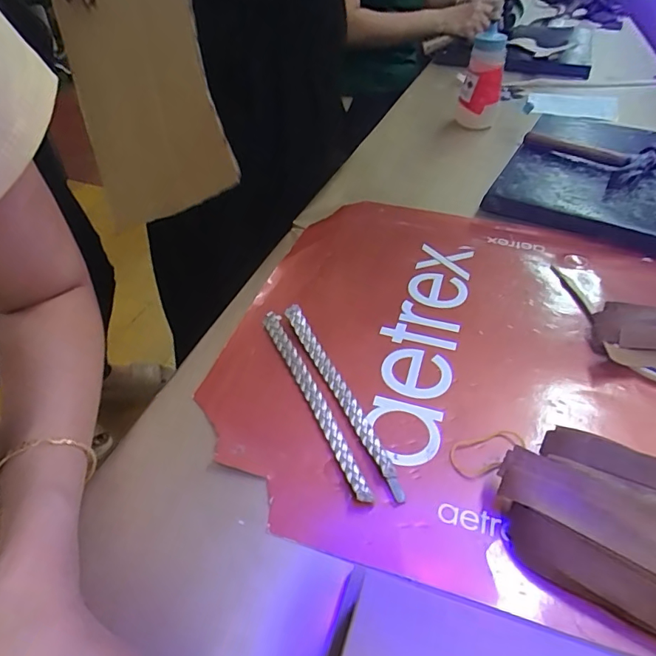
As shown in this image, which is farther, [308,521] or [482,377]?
[482,377]

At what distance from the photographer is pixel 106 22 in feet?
1.39

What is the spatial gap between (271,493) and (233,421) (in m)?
0.06

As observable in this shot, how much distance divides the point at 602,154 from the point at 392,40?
684 millimetres

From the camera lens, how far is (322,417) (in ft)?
1.14

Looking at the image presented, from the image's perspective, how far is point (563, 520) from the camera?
0.879 ft

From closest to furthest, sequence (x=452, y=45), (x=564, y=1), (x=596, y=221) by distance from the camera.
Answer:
(x=596, y=221), (x=452, y=45), (x=564, y=1)

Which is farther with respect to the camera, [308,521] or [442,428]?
[442,428]

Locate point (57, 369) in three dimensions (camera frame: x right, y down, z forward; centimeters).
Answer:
(-16.1, 2.4, 28.3)

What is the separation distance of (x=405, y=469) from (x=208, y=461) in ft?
0.44

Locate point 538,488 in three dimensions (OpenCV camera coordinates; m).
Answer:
(0.125, 0.095, 0.282)

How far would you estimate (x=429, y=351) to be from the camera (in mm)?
399

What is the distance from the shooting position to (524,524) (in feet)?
0.91

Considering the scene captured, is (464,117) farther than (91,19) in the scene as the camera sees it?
Yes

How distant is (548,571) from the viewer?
0.27 meters

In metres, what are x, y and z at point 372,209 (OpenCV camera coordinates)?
(0.054, -0.144, 0.575)

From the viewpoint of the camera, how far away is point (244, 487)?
12.28 inches

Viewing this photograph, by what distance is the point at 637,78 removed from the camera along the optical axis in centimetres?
90.6

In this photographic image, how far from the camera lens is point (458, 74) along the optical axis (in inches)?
35.70

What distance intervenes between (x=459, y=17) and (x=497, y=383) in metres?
1.00

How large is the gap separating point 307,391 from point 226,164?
177 millimetres

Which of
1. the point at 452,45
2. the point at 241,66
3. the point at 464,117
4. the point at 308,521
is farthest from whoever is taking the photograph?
the point at 452,45

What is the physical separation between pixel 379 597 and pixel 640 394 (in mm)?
280
